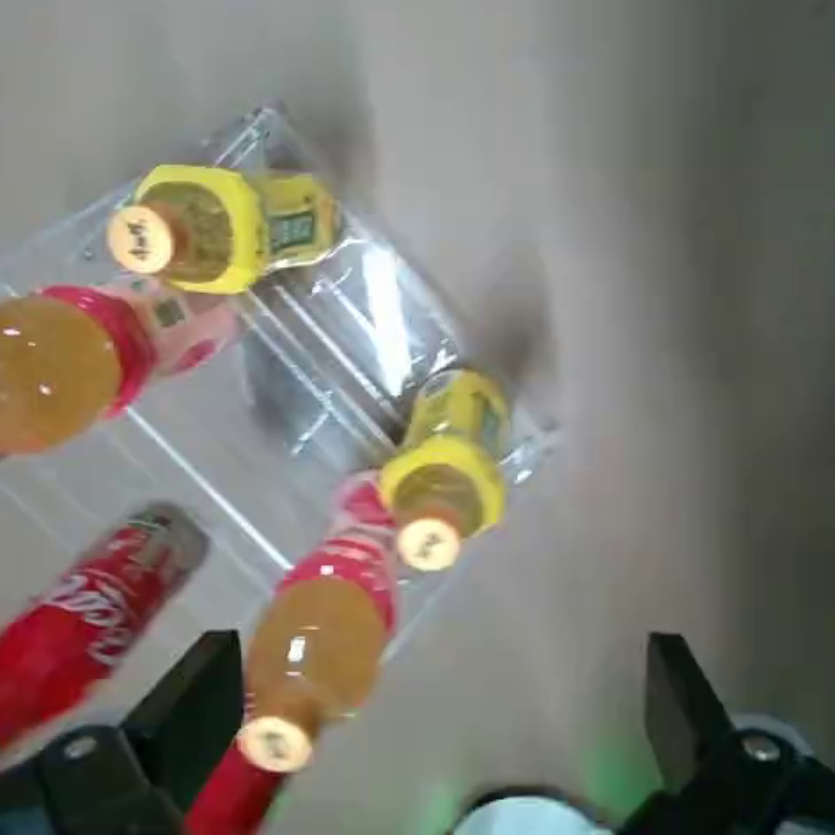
Is the cola at pixel 57,632 less than 15 centimetres from the gripper's fingertips?
a: Yes
b: No
b
